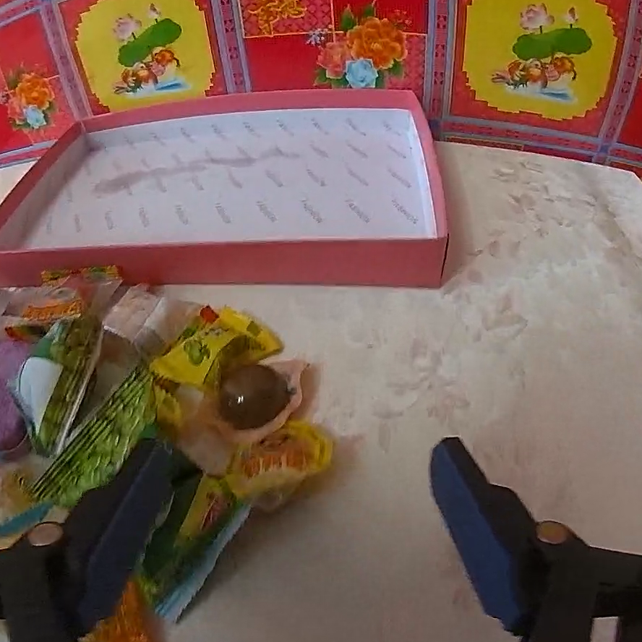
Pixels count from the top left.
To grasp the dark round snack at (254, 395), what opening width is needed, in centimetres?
About 2.8 cm

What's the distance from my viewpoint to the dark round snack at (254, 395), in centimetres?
About 16.3 cm

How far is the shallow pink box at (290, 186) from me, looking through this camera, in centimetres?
About 26.9 cm

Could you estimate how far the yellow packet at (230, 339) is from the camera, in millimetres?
About 177 mm

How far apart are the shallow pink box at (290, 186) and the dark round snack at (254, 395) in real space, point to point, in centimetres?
About 15.5 cm

